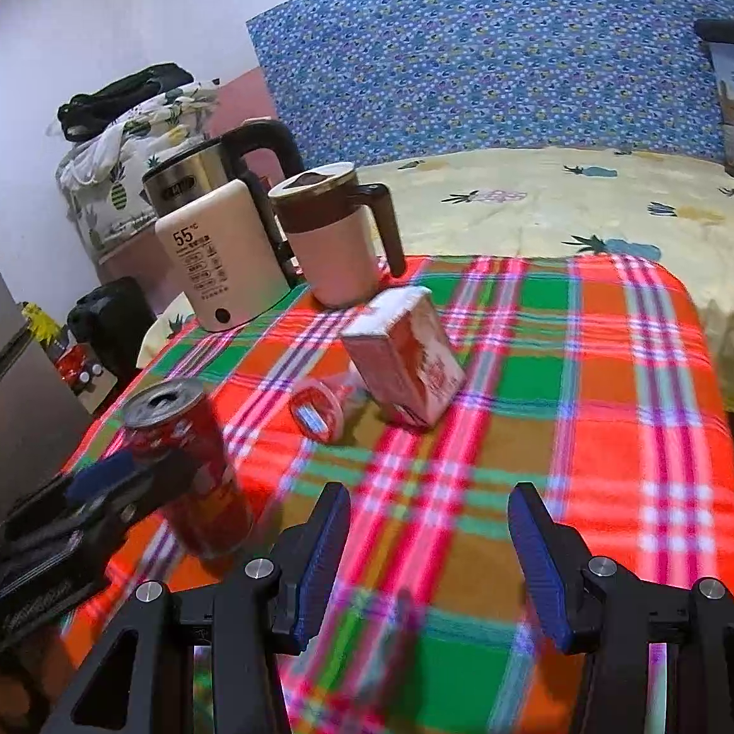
please estimate depth for the bed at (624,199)
Report lengths in millimetres. Just the number.
=> 707
How far do you reckon the carton at (404,363) is from the bed in millimetres? Just the number.
=> 798
Does a 41 mm opening suffice to grasp the carton across its width?
=> no
Distance of the carton from the lens in millimetres? Just the number.
=> 219
